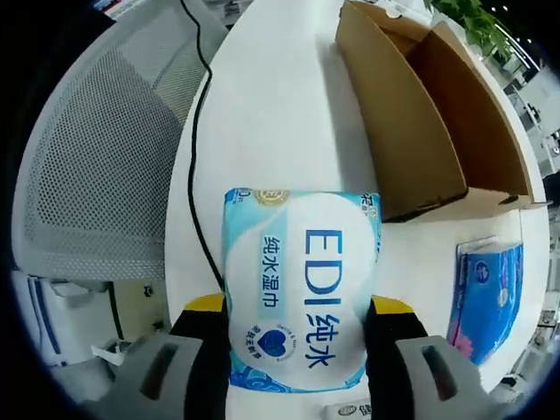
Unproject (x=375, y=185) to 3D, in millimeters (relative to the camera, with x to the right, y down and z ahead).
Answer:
(83, -22, 147)

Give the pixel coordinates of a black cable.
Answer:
(193,130)

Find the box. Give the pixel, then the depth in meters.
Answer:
[412, 112], 0.082 meters

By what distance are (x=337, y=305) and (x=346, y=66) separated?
0.863 feet

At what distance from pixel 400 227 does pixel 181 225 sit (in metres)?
0.193

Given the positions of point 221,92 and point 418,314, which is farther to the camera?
point 221,92

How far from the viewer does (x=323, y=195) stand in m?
0.090

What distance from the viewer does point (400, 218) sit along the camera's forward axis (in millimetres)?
121

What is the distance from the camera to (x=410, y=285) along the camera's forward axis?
0.127 metres

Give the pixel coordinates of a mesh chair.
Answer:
(92,147)

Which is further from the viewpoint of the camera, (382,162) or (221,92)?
(221,92)

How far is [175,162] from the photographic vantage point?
0.535 feet

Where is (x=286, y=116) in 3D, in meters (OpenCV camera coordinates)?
(0.005, -0.091, 0.166)

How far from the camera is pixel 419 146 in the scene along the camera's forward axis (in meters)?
0.082

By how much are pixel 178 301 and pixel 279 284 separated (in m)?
0.116

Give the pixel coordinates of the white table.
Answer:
(279, 103)

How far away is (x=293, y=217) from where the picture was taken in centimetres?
8.8

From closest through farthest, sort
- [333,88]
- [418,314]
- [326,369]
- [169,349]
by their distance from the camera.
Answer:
[169,349]
[326,369]
[418,314]
[333,88]

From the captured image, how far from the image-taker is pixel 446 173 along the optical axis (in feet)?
0.206

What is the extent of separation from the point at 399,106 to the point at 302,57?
17.5 centimetres

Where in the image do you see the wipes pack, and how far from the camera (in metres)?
(301,281), 0.081 metres

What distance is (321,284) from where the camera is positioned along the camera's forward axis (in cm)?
8.0
